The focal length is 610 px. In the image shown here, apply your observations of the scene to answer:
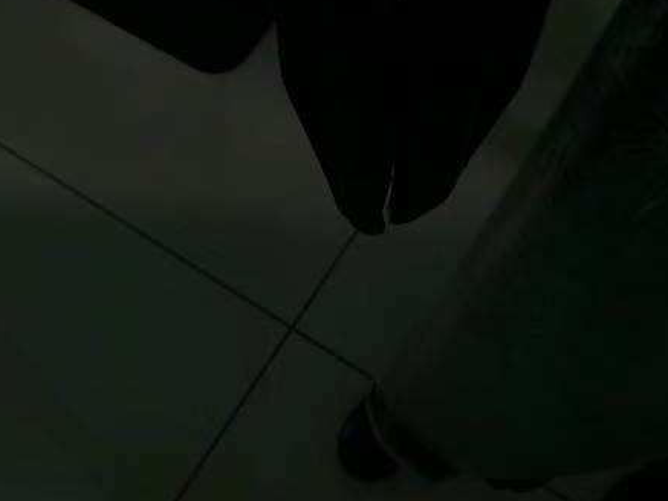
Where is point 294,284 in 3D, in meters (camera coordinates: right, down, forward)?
(-0.039, 0.035, 0.604)

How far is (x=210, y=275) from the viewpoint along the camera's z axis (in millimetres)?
617

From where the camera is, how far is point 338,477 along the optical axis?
1.780 feet

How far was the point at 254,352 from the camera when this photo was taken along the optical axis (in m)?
0.588

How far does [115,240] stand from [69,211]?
68 millimetres

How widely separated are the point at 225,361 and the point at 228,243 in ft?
0.395

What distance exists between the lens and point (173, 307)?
610 mm

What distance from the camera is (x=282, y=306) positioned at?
598 mm

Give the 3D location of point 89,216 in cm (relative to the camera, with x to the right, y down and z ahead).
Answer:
(-26.2, -3.6, 65.7)

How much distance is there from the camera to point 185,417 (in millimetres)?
569

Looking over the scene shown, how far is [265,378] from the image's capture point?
579 mm

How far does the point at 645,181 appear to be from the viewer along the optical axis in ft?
0.315

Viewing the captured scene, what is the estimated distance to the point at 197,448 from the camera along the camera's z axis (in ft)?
1.830

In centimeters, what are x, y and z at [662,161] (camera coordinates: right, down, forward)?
(5.0, -1.3, 9.3)
